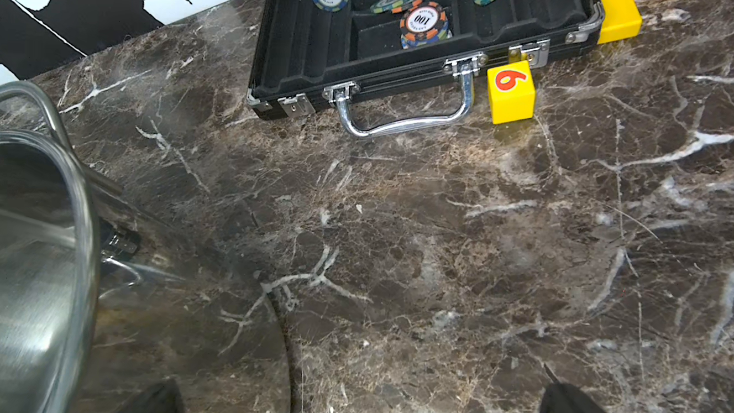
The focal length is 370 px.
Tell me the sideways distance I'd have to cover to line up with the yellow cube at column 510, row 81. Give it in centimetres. 10.4 right
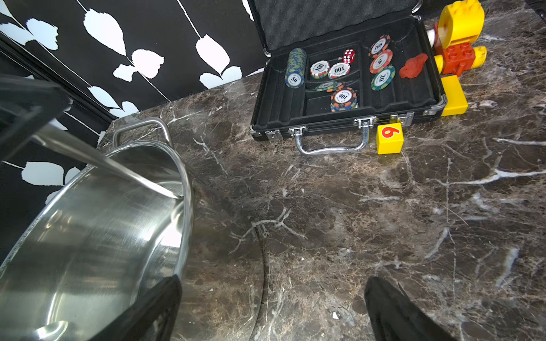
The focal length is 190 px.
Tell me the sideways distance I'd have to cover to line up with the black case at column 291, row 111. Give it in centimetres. 3.5 right
